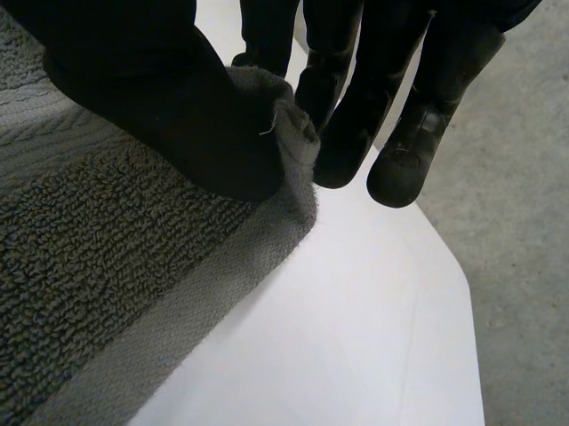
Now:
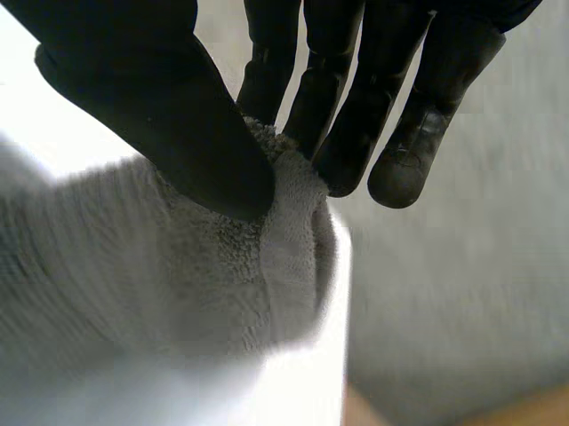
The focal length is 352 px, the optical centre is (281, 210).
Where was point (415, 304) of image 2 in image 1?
[529, 382]
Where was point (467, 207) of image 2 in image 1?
out of view
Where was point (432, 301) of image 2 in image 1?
[554, 383]
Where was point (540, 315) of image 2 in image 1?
out of view
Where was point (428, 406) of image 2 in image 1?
out of view
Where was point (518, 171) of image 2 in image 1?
out of view
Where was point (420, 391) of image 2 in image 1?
out of view
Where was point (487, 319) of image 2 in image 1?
out of view
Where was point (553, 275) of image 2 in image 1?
out of view
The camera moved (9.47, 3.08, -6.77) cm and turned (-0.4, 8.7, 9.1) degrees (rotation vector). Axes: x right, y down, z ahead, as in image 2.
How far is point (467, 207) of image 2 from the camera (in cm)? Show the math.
In image 1: out of view, so can't triangulate
Depth ≈ 63.3 cm
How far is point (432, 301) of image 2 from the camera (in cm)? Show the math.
In image 1: (554, 383)
Lens distortion: small
Corrected for the turn = (554, 383) rotated by (0.4, -8.7, -9.1) degrees = (497, 326)
Shift in x = 497 − 432 = 65 px
Pixels from centre = 497 − 281 = 216 px
Depth = (focal length × move right − pixels from centre × move ahead) ÷ shift = (352 × 9.47 − 216 × (-6.77)) ÷ 65 = (3333.44 − (-1462.32)) ÷ 65 = 4795.76 ÷ 65 = 73.8 cm
